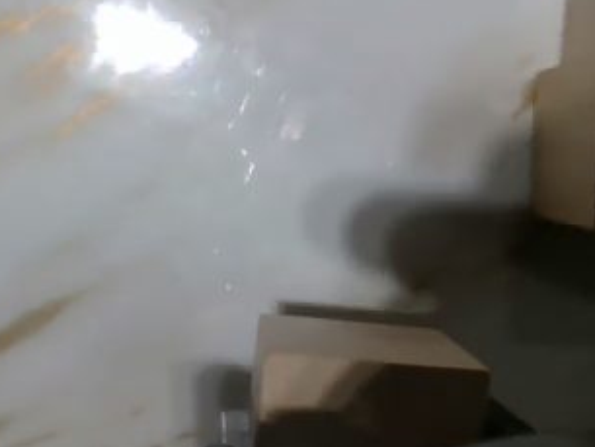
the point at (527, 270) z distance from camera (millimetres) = 301
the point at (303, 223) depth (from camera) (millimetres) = 295
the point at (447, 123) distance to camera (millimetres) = 295
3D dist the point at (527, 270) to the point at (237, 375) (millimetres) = 103
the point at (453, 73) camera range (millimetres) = 293
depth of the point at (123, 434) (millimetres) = 298
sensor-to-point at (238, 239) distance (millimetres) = 294
